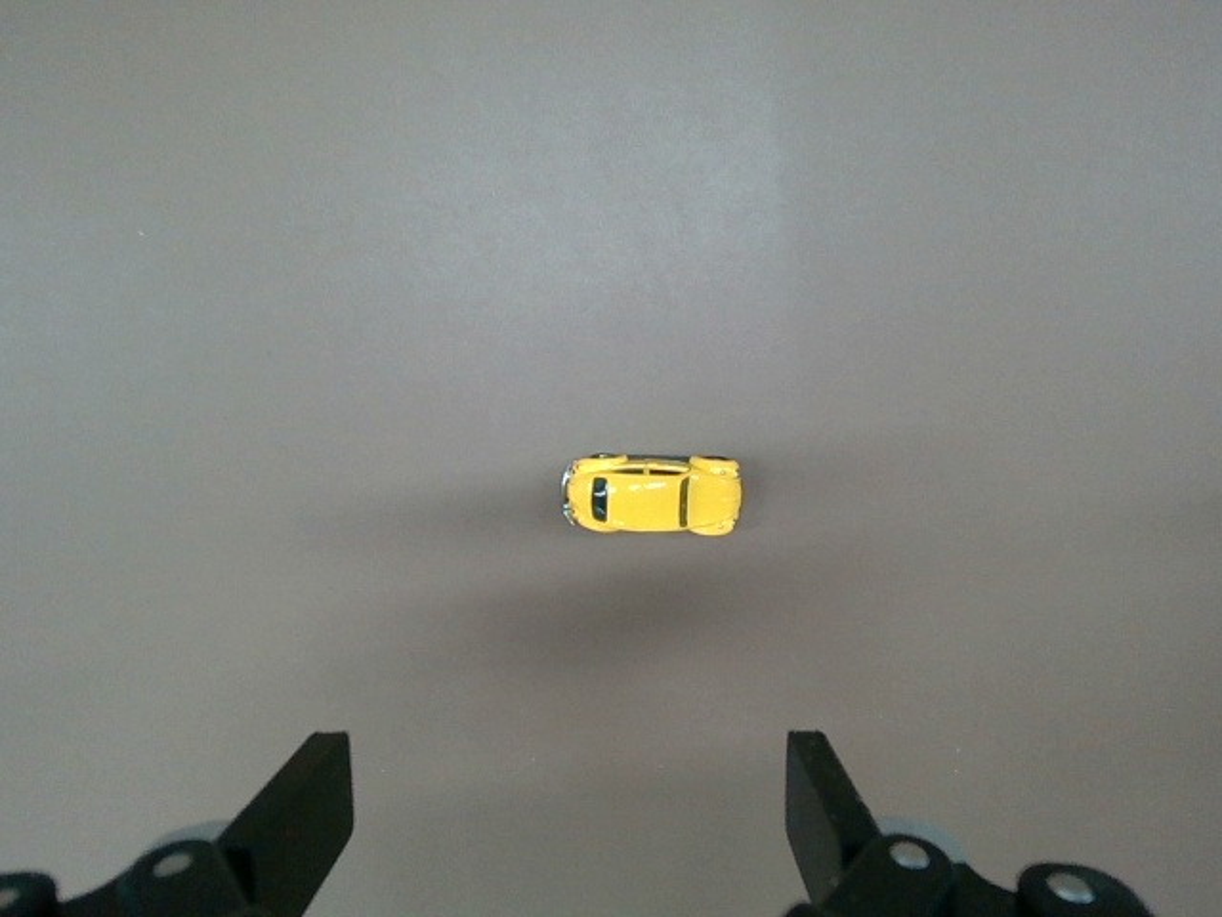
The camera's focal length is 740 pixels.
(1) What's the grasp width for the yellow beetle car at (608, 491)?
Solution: Around 4 cm.
